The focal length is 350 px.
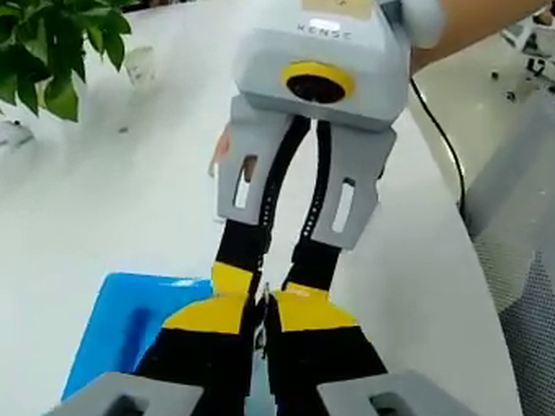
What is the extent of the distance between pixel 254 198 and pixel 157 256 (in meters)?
0.22

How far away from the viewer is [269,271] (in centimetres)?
33.5

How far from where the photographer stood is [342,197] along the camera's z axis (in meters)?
0.17

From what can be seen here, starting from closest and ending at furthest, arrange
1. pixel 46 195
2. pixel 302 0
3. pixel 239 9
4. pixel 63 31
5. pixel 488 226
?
pixel 302 0 → pixel 488 226 → pixel 63 31 → pixel 46 195 → pixel 239 9

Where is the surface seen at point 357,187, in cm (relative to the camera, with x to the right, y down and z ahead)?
(3.9, -0.9, 16.4)

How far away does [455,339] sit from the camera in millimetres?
258

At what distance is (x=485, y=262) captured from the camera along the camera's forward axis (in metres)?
0.34

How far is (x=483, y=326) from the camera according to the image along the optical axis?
0.852 ft

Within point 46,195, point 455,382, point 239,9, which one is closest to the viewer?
point 455,382

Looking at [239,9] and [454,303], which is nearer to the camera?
[454,303]

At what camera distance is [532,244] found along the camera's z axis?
0.28 meters

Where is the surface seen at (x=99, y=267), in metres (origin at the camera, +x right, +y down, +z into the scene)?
(-0.192, 0.074, 0.342)

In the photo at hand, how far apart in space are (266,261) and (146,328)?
13.4cm

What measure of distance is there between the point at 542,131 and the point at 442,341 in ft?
0.72

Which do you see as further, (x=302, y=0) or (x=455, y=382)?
(x=455, y=382)

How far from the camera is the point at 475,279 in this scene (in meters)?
0.30

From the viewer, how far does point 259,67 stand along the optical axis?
12.3cm

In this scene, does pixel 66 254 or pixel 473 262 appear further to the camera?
pixel 66 254

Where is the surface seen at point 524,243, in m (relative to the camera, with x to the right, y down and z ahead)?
(0.255, 0.051, 0.293)

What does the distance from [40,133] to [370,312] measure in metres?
0.66

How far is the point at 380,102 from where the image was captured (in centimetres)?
12.9

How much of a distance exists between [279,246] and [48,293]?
0.850 feet

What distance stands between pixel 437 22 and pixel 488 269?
1.043 feet
